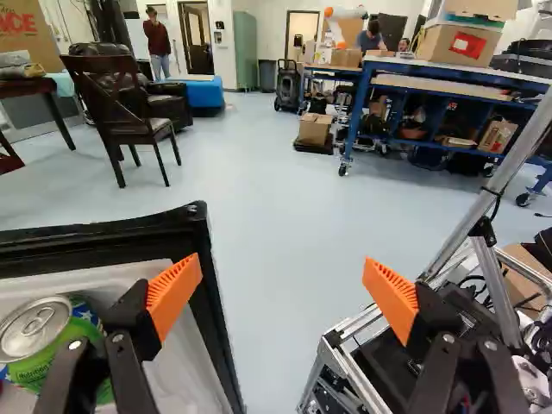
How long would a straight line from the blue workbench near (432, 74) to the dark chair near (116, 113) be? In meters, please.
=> about 2.40 metres
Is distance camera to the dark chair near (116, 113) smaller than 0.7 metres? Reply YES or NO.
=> NO
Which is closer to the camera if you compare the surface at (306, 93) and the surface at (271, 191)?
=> the surface at (271, 191)
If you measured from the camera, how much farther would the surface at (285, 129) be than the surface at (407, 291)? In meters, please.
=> about 3.25 metres
